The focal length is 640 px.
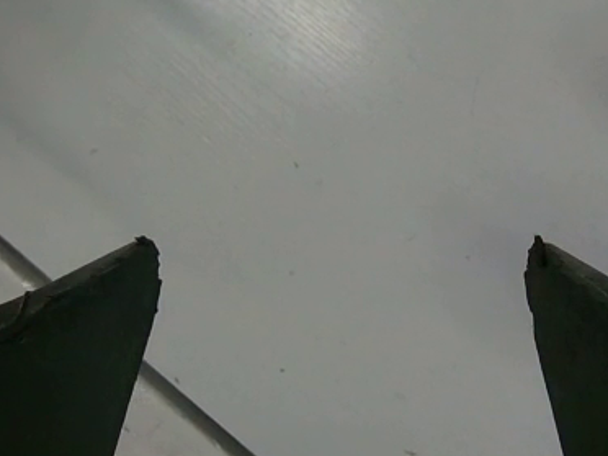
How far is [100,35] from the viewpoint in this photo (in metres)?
0.374

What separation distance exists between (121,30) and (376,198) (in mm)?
174

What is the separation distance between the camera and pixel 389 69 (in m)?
0.317

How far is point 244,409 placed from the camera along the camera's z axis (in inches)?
17.55

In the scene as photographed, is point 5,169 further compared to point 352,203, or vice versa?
point 5,169

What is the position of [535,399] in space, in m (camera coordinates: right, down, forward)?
(0.130, 0.096, 0.359)

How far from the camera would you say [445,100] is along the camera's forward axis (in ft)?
1.024

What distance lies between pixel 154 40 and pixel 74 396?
0.285 metres

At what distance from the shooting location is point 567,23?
0.907 feet

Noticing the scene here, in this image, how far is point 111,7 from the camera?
0.364 meters

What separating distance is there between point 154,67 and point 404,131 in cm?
14.9

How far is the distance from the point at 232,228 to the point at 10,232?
177 millimetres

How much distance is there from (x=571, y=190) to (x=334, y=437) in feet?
0.734

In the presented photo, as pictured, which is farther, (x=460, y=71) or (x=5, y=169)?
(x=5, y=169)

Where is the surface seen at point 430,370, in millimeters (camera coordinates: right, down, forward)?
(74, 83, 377)

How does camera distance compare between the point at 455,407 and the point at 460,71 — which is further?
the point at 455,407

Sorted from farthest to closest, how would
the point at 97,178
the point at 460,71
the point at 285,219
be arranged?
the point at 97,178, the point at 285,219, the point at 460,71

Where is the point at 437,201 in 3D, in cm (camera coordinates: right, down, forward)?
(7.1, -1.4, 33.5)

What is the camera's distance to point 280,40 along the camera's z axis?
1.093ft

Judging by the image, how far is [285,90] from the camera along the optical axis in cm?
34.4

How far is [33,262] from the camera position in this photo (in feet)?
1.535

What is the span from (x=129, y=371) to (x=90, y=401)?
0.77 inches

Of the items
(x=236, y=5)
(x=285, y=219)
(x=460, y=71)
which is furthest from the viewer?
(x=285, y=219)
